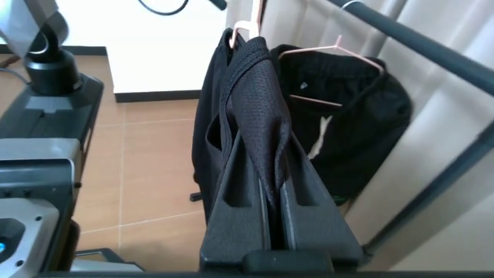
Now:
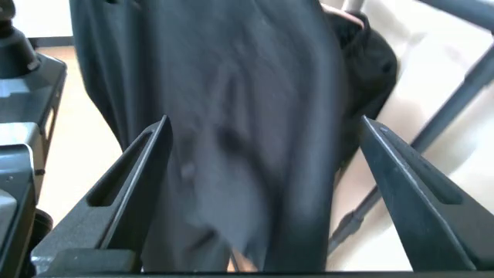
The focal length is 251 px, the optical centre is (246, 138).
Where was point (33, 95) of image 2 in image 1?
[75, 113]
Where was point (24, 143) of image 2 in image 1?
[67, 158]
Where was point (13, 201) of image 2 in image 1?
[56, 211]
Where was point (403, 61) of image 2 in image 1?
[416, 103]
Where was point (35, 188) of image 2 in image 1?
[73, 200]
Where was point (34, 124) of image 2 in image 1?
[76, 141]
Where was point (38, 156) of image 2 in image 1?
[77, 170]
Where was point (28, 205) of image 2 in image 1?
[68, 216]
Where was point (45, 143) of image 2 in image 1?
[83, 157]
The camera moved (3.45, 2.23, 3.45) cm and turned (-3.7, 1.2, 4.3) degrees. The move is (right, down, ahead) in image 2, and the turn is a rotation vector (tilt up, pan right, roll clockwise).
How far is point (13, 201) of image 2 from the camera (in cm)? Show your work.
Match in image 1: (56, 211)
Lens distortion: small
With the camera's turn undone = (56, 211) rotated by (3.7, -1.2, -4.3) degrees = (57, 209)
Disparity in x = 57 - 13 = 44 px
Pixels from centre = 57 - 246 = -189 px
Depth = (focal length * move right - pixels from centre * move ahead) / disparity = (251 * 3.45 - (-189) * 3.45) / 44 = (865.95 - (-652.05)) / 44 = 1518 / 44 = 34.5 cm
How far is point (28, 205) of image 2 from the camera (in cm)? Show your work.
Match in image 1: (68, 216)
Lens distortion: small
With the camera's turn undone = (68, 216) rotated by (3.7, -1.2, -4.3) degrees = (69, 213)
Disparity in x = 69 - 28 = 41 px
Pixels from centre = 69 - 246 = -177 px
Depth = (focal length * move right - pixels from centre * move ahead) / disparity = (251 * 3.45 - (-177) * 3.45) / 41 = (865.95 - (-610.65)) / 41 = 1476.6 / 41 = 36.0 cm
